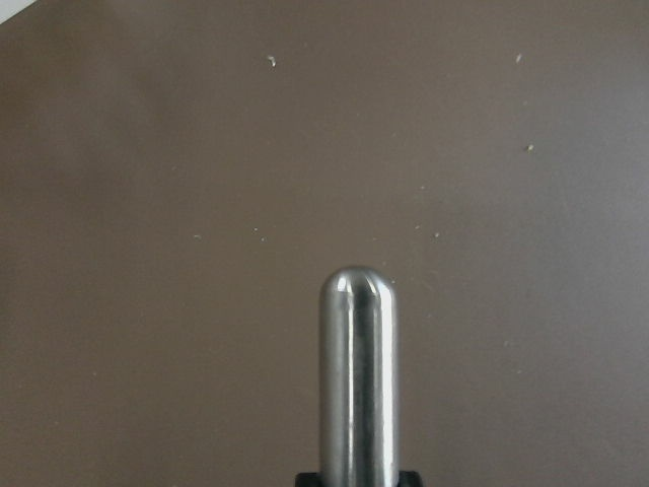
How far does the camera sit from the point at (416,112)?
A) 25.4 centimeters B) 16.1 centimeters C) 10.2 centimeters D) 6.4 centimeters
Answer: A) 25.4 centimeters
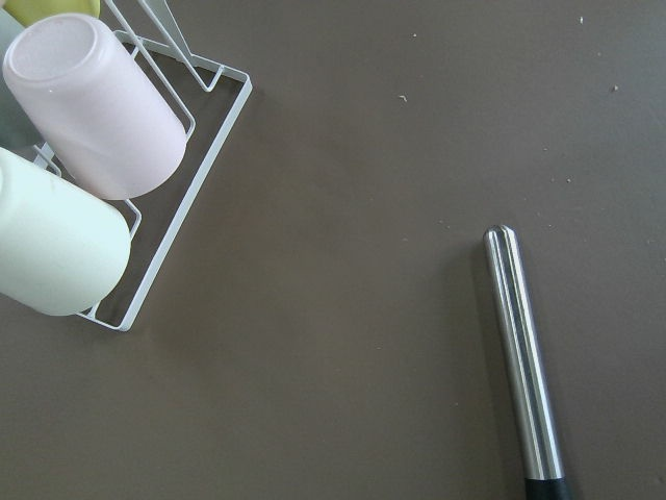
How far does the camera sit from the point at (194,234)?
A) 10.6 centimeters B) 5.6 centimeters C) 38.0 centimeters D) 20.1 centimeters
Answer: C) 38.0 centimeters
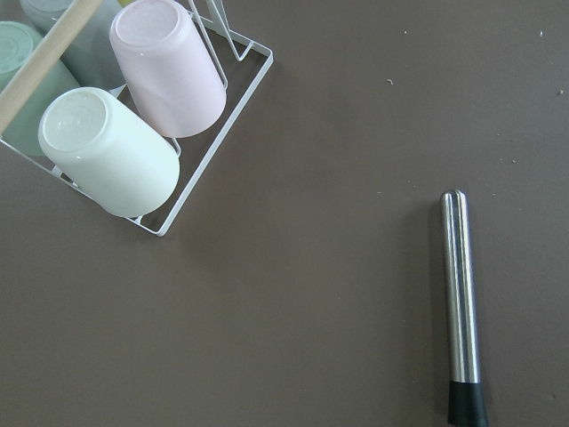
How far does the camera sit from the point at (118,345)?
A) 38.8 centimeters B) 84.9 centimeters
Answer: A) 38.8 centimeters
